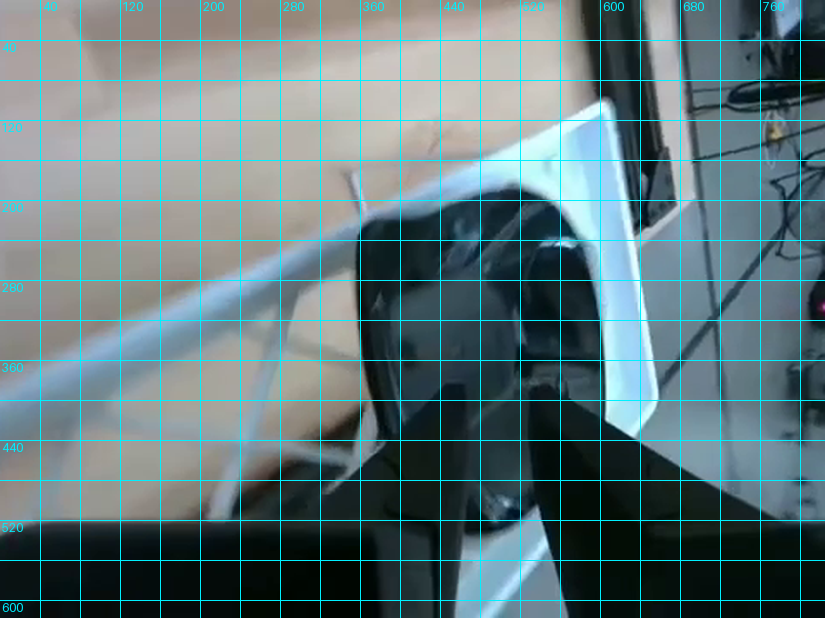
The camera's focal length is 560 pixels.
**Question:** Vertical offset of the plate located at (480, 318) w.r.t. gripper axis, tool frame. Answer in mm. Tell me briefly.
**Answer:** About 2 millimetres up.

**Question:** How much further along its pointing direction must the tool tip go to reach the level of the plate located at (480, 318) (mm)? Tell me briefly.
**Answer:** About 43 millimetres along the axis.

